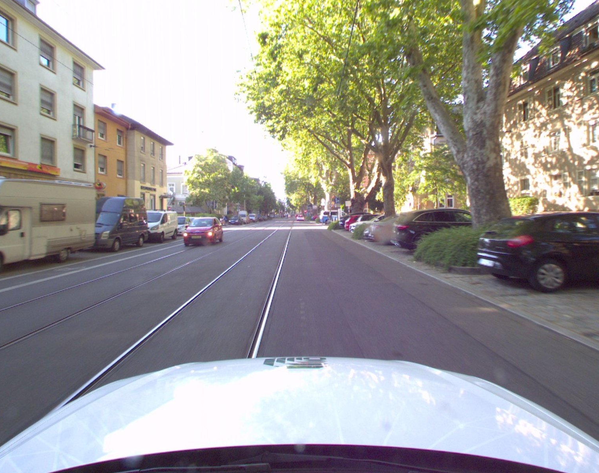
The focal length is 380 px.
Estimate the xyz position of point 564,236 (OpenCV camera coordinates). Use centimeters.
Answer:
(491, -3, 728)

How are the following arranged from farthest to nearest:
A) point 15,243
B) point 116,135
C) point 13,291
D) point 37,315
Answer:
1. point 116,135
2. point 15,243
3. point 13,291
4. point 37,315

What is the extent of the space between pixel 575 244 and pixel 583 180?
20.3 meters

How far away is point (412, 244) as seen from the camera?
14.0 meters

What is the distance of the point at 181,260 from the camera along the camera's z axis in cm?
1347

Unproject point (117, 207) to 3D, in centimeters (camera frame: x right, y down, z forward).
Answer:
(-911, -146, 1875)

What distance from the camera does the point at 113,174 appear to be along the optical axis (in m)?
32.6

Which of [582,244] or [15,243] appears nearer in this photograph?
[582,244]

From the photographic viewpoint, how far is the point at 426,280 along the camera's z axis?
30.5 ft

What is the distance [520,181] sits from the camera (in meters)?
29.8

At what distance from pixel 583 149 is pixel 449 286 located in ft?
69.3

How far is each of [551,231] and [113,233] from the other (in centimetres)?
1713

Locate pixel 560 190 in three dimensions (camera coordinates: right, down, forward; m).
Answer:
(17.26, -3.08, 25.82)

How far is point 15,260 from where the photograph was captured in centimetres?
1161

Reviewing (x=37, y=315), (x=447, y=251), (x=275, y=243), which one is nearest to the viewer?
(x=37, y=315)

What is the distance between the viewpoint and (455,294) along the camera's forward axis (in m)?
7.60

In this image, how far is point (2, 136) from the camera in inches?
826

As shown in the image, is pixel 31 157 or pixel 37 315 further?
pixel 31 157

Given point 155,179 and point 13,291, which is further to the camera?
point 155,179

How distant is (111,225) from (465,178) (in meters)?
15.2

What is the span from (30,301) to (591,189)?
90.7 ft

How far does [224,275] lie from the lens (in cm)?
995

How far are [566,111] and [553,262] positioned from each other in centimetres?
2278
